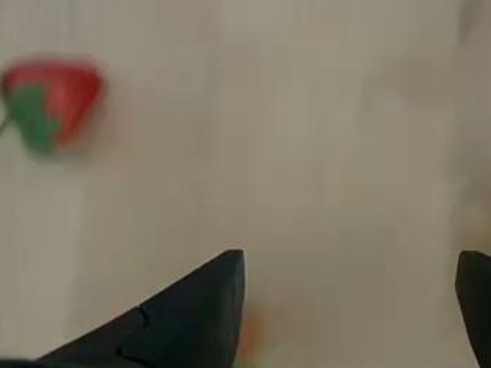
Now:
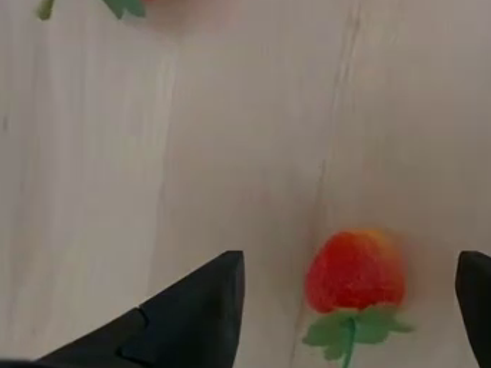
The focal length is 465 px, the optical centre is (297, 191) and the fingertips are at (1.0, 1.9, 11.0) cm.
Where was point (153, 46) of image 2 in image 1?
[66, 176]
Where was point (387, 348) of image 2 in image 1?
out of view
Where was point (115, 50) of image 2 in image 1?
[36, 182]
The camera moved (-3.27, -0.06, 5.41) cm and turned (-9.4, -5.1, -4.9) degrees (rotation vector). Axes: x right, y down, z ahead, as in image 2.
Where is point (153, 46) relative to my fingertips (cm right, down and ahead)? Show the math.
In image 1: (66, 176)
Lens distortion: small
Without the rotation = (66, 176) rotated by (9.4, 5.1, 4.9) degrees = (116, 83)
Disparity in x = 116 − 153 = -37 px
Pixels from centre = 116 − 297 = -181 px
Depth = (focal length × move right − pixels from centre × move ahead) ÷ disparity = (465 × (-3.27) − (-181) × 5.41) ÷ (-37) = (-1520.55 − (-979.21)) ÷ (-37) = -541.34 ÷ (-37) = 14.6 cm
Right of the camera = (x − centre x) × depth ÷ focal length = (153 − 297) × 14.6 ÷ 465 = -4.5 cm
Down from the camera = (y − centre y) × depth ÷ focal length = (46 − 191) × 14.6 ÷ 465 = -4.6 cm
From the fingertips = (right, down, depth) − fingertips = (-4.5, -4.6, 14.6) − (1.0, 1.9, 11.0) = (-5.5, -6.5, 3.6) cm
Between the fingers? no
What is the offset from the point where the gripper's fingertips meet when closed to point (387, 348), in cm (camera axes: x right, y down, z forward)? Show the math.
In image 1: out of view, so can't triangulate
Depth by eye ≈ 13.4 cm
Right of the camera = (x − centre x) × depth ÷ focal length = (387 − 297) × 13.4 ÷ 465 = 2.6 cm
Down from the camera = (y − centre y) × depth ÷ focal length = (348 − 191) × 13.4 ÷ 465 = 4.5 cm
From the fingertips = (right, down, depth) − fingertips = (2.6, 4.5, 13.4) − (1.0, 1.9, 11.0) = (1.6, 2.6, 2.4) cm
Between the fingers? no
